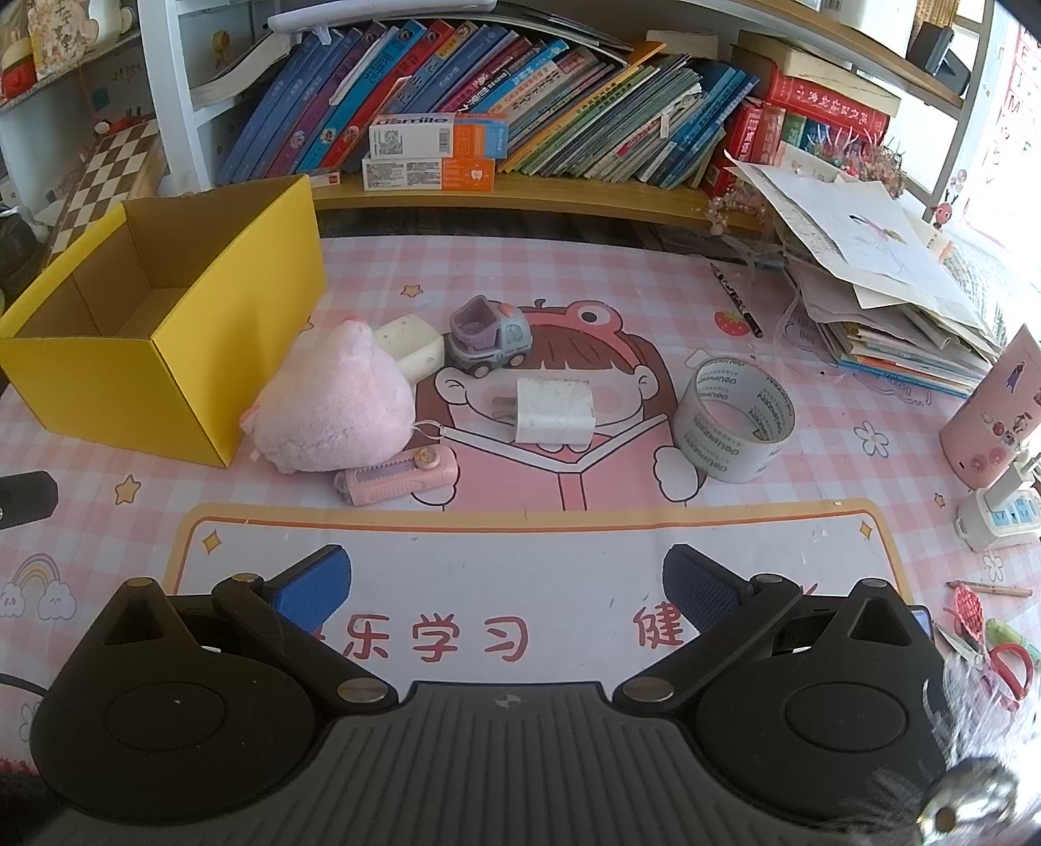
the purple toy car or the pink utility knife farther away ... The purple toy car
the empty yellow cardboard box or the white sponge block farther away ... The white sponge block
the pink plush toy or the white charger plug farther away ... The white charger plug
